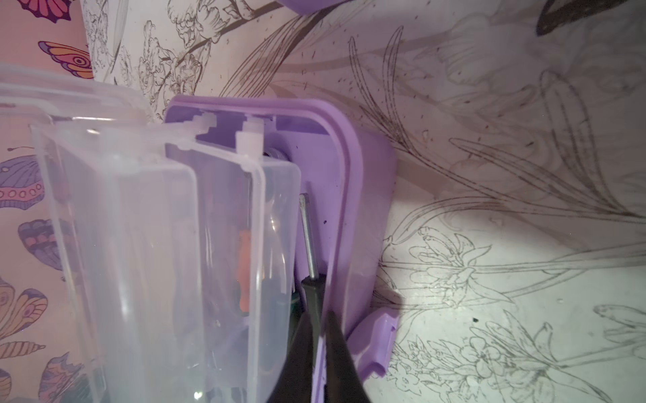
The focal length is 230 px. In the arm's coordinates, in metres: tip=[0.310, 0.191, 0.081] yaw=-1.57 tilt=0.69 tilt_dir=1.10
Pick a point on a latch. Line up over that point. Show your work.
Latch: at (377, 338)
Going straight down, the gripper lands at: (384, 261)
Offset right in the picture ≈ 0.003 m
Offset up in the picture ≈ -0.043 m
Picture right, in the arm's axes = (cos(yaw), sin(yaw)) = (cos(-1.57), sin(-1.57)) = (0.001, -1.000)
Picture up, in the arm's axes = (-sin(yaw), cos(yaw)) = (1.000, 0.001)
Move = offset right × picture right + offset up × picture up = 0.003 × (0.001, -1.000) + (-0.043) × (1.000, 0.001) = (-0.043, -0.003) m
Target = tip + move = (0.310, 0.191) + (-0.043, -0.003) = (0.267, 0.188) m
Distance to move = √((-0.043)² + (-0.003)²) = 0.043 m
Lined up before moving (within 0.02 m)? 0.043 ≥ 0.02, so no
